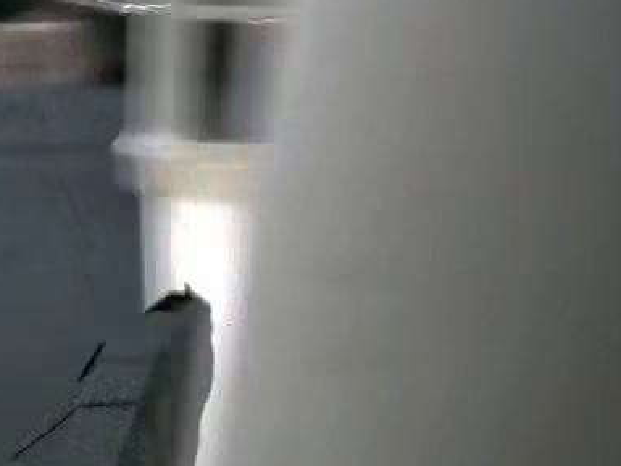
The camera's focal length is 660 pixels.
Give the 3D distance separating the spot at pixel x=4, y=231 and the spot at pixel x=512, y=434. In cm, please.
46.1 cm

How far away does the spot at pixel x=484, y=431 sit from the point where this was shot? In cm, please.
5.9 cm

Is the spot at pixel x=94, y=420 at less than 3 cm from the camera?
no

